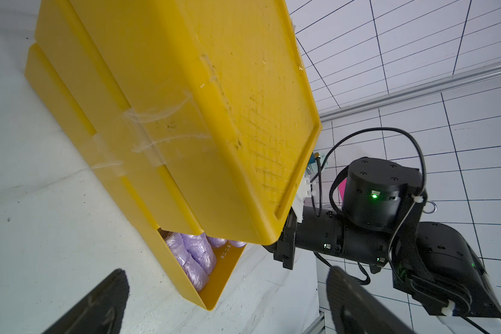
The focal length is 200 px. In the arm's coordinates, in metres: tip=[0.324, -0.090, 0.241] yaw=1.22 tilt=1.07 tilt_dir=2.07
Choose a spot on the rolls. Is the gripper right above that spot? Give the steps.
Rolls: at (205, 255)
Going straight down, the gripper lands at: (74, 240)
Gap right in the image ≈ 0.174 m
Gap up in the image ≈ -0.033 m
Image right, in the arm's axes = (cos(yaw), sin(yaw)) = (cos(1.22), sin(1.22)) = (0.344, 0.939)
Image up, in the arm's axes = (-sin(yaw), cos(yaw)) = (-0.939, 0.344)
Move = gap right * image right + gap up * image up = 0.174 * (0.344, 0.939) + (-0.033) * (-0.939, 0.344) = (0.091, 0.152) m
Goal = tip + move = (0.324, -0.090) + (0.091, 0.152) = (0.415, 0.062) m
Distance to move = sqrt(0.091^2 + 0.152^2) = 0.177 m
Lined up (within 0.02 m)? 0.177 >= 0.02, so no
